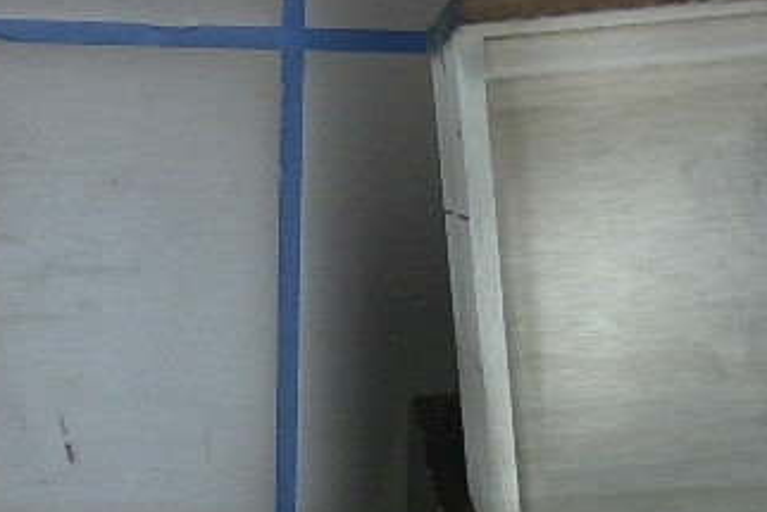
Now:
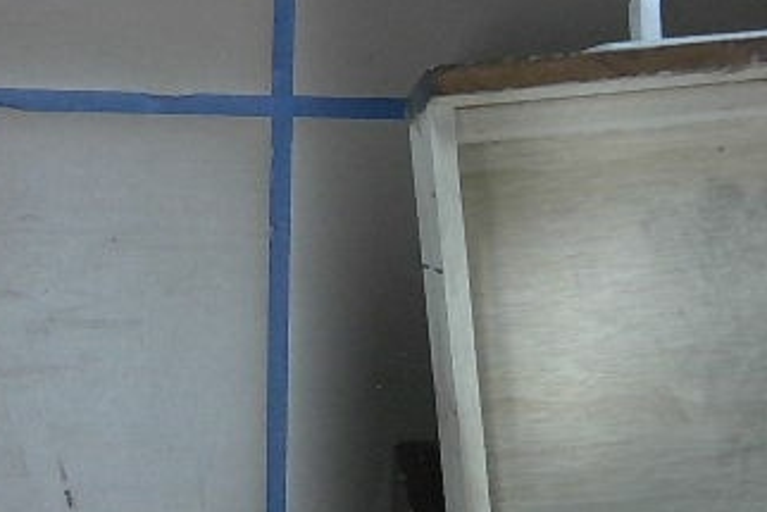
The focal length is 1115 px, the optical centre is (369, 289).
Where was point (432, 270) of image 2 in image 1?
[456, 216]
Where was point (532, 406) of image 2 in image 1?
[561, 362]
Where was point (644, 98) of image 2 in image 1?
[689, 29]
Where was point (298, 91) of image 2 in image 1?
[310, 23]
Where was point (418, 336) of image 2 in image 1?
[436, 285]
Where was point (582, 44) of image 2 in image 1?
out of view
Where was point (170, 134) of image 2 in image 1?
[173, 68]
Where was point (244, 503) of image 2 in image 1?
[253, 459]
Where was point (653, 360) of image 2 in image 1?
[692, 314]
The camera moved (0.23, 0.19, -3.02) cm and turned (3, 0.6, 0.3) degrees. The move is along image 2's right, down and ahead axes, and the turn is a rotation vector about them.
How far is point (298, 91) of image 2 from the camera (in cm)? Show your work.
Same point in image 1: (310, 23)
Lens distortion: small
Corrected for the turn = (310, 23) rotated by (-3, -0.6, -0.3) degrees = (298, 84)
Disparity in y = 84 − 91 = -7 px, too small to triangulate
Estimated depth ≈ 52.5 cm
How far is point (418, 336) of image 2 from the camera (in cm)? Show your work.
Same point in image 1: (436, 285)
Lens distortion: small
Corrected for the turn = (436, 285) rotated by (-3, -0.6, -0.3) degrees = (424, 343)
Disparity in y = 343 − 336 = 7 px, too small to triangulate
Estimated depth ≈ 54.8 cm
